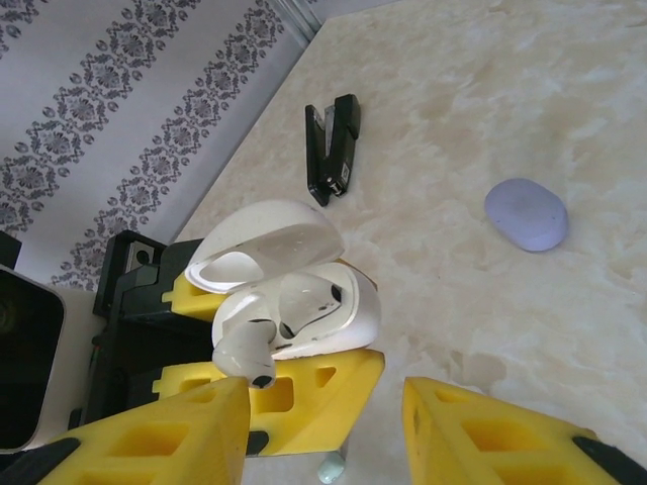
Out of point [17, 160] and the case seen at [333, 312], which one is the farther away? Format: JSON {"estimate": "point [17, 160]"}
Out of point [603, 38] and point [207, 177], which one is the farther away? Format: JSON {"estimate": "point [207, 177]"}
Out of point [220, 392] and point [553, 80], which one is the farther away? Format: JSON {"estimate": "point [553, 80]"}
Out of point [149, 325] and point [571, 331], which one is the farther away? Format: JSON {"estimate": "point [571, 331]"}
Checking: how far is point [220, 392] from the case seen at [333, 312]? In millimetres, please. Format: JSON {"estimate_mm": 32}
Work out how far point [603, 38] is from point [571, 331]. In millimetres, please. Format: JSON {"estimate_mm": 262}
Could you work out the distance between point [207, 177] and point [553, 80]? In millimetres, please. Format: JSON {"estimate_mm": 542}
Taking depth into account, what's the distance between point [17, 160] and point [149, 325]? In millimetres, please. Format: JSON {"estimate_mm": 546}
